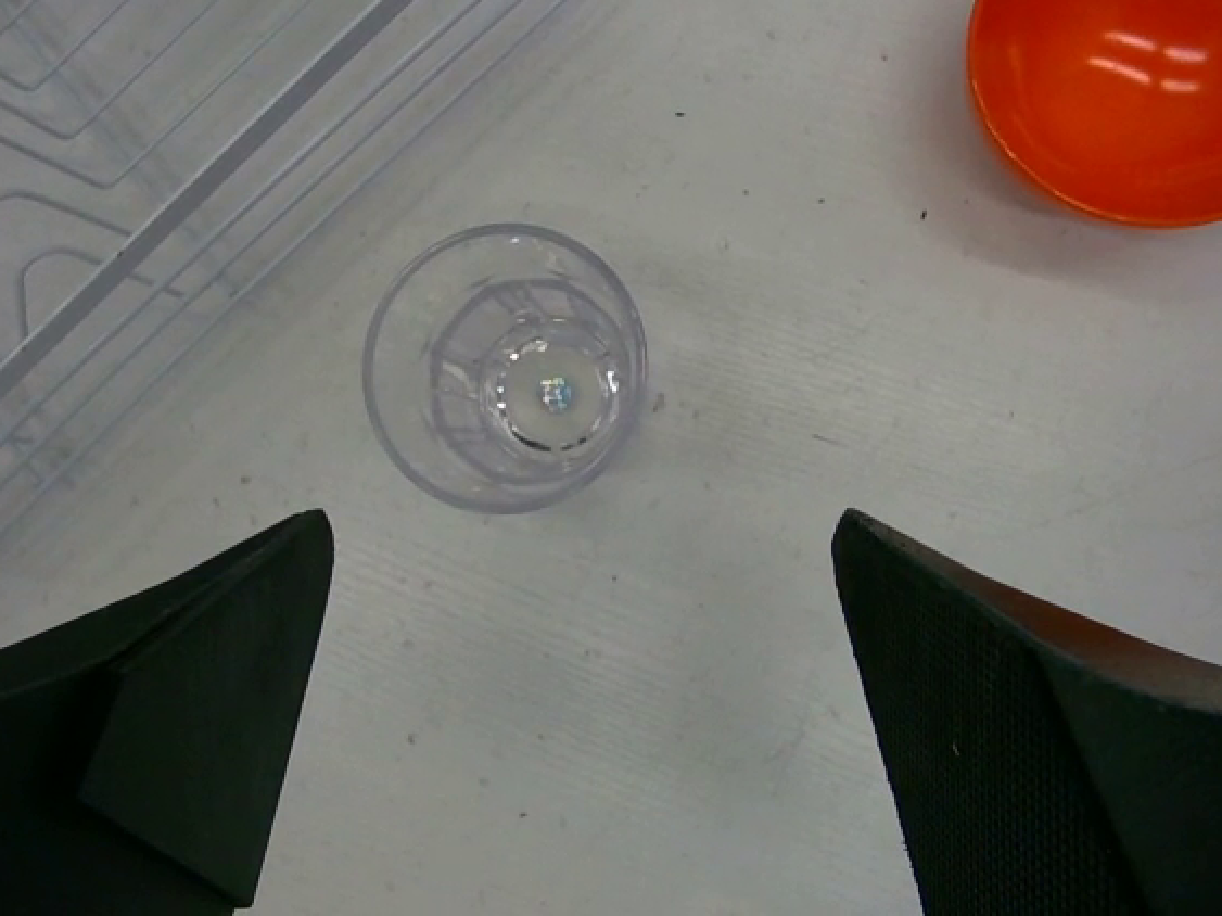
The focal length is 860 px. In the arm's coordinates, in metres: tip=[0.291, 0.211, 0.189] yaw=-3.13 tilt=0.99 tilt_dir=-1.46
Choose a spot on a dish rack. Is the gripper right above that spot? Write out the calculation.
Dish rack: at (144, 74)
Going straight down, the gripper lands at: (654, 505)
Error right in the image ≈ -0.217 m
Error up in the image ≈ 0.185 m
Image right, in the arm's axes = (cos(yaw), sin(yaw)) = (cos(-3.13), sin(-3.13)) = (-1.000, -0.012)
Image up, in the arm's axes = (-sin(yaw), cos(yaw)) = (0.012, -1.000)
Move = error right × image right + error up × image up = -0.217 × (-1.000, -0.012) + 0.185 × (0.012, -1.000) = (0.219, -0.182) m
Target = tip + move = (0.291, 0.211) + (0.219, -0.182) = (0.510, 0.029) m
Length of the move = √(0.219² + (-0.182)²) = 0.285 m
Lined up (within 0.02 m)? 0.285 ≥ 0.02, so no
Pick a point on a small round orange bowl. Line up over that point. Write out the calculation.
Small round orange bowl: at (1114, 35)
Going straight down, the gripper lands at: (654, 505)
Error right in the image ≈ 0.158 m
Error up in the image ≈ 0.154 m
Image right, in the arm's axes = (cos(yaw), sin(yaw)) = (cos(-3.13), sin(-3.13)) = (-1.000, -0.012)
Image up, in the arm's axes = (-sin(yaw), cos(yaw)) = (0.012, -1.000)
Move = error right × image right + error up × image up = 0.158 × (-1.000, -0.012) + 0.154 × (0.012, -1.000) = (-0.156, -0.156) m
Target = tip + move = (0.291, 0.211) + (-0.156, -0.156) = (0.135, 0.055) m
Length of the move = √((-0.156)² + (-0.156)²) = 0.221 m
Lined up before the move (within 0.02 m)? 0.221 ≥ 0.02, so no
